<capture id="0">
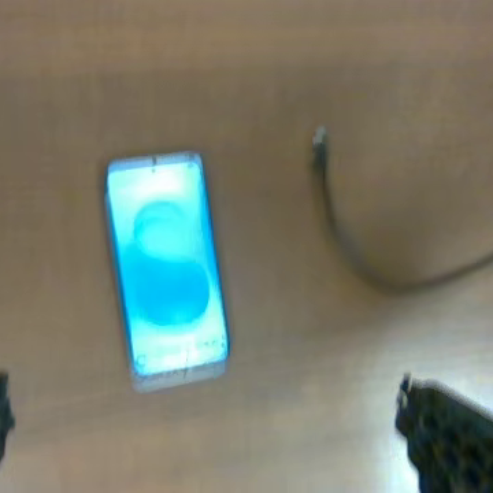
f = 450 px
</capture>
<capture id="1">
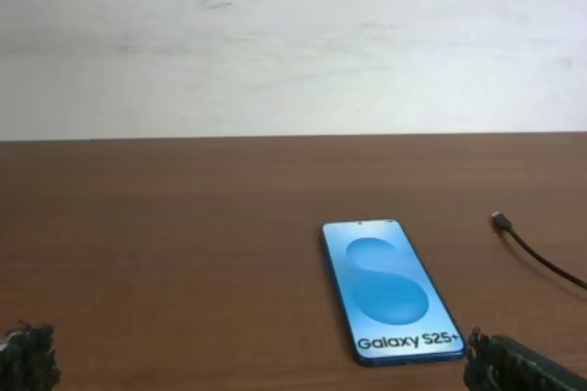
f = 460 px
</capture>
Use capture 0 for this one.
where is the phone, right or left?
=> left
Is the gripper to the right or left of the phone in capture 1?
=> left
